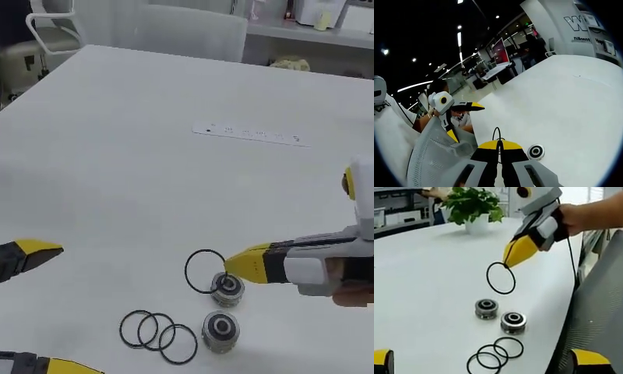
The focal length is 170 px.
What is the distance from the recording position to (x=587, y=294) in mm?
340

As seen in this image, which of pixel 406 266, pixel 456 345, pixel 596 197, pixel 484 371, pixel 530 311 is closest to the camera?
pixel 484 371

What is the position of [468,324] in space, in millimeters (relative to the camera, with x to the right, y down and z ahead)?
(-50, 75, 282)

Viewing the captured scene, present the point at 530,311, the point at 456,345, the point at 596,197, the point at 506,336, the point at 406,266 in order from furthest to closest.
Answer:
1. the point at 596,197
2. the point at 406,266
3. the point at 530,311
4. the point at 506,336
5. the point at 456,345

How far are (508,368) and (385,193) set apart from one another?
2.88 meters

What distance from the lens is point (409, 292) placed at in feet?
1.17

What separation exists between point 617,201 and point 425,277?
504 millimetres

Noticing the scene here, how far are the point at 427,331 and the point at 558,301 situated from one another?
27.1cm

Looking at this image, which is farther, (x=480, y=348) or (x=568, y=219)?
(x=568, y=219)

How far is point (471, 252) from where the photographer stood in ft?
2.16

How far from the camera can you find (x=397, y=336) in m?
0.23

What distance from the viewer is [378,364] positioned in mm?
71

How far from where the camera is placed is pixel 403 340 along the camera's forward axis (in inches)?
8.94

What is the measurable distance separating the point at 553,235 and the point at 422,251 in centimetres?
56.3

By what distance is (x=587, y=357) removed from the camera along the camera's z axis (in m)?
0.09

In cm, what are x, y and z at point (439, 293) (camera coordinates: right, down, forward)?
(-13.3, 3.0, 36.7)

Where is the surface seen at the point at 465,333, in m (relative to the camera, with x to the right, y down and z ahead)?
(-0.051, 0.085, 0.260)

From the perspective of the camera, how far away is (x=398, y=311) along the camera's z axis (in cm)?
29.3

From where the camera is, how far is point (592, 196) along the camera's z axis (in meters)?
4.43

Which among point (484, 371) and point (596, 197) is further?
point (596, 197)

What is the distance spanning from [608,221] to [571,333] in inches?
9.40

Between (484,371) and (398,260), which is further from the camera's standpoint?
(398,260)

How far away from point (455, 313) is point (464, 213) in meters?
0.76
